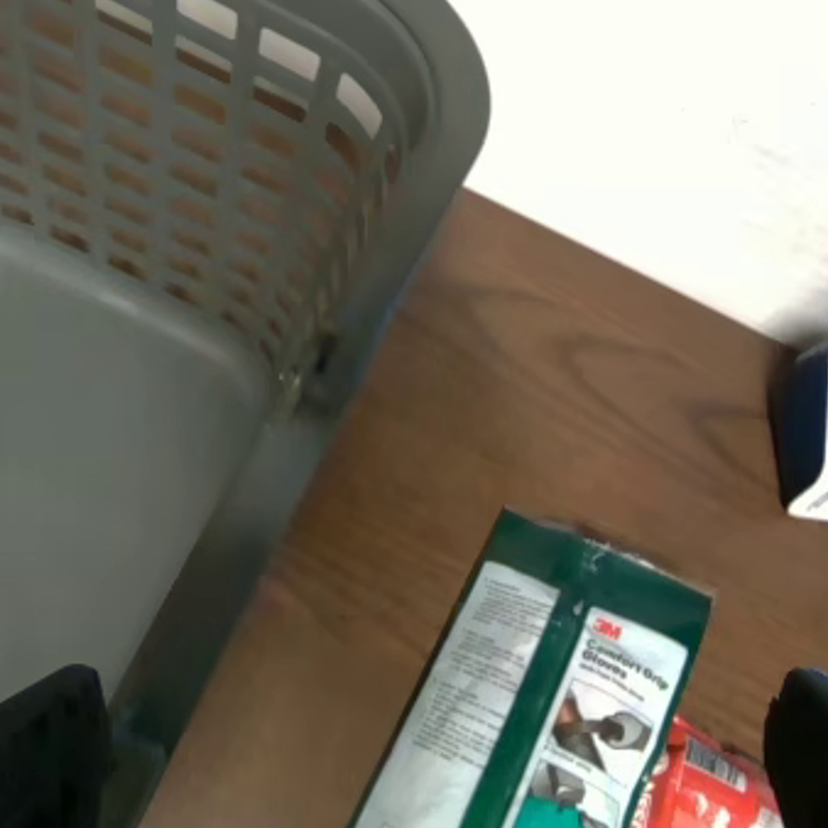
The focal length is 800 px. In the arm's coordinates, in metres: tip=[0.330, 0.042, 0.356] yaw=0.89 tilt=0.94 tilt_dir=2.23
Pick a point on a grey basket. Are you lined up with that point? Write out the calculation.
Grey basket: at (378, 135)
Going straight down, the gripper lands at: (219, 789)
Gap right in the image ≈ 0.014 m
Gap up in the image ≈ 0.208 m
Image right, in the arm's axes = (cos(yaw), sin(yaw)) = (cos(0.89), sin(0.89)) = (0.629, 0.777)
Image up, in the arm's axes = (-sin(yaw), cos(yaw)) = (-0.777, 0.629)
Move = gap right × image right + gap up × image up = 0.014 × (0.629, 0.777) + 0.208 × (-0.777, 0.629) = (-0.153, 0.142) m
New position = tip + move = (0.330, 0.042) + (-0.153, 0.142) = (0.177, 0.184) m
Length of the move = √((-0.153)² + 0.142²) = 0.209 m
Lined up (within 0.02 m)? 0.209 ≥ 0.02, so no
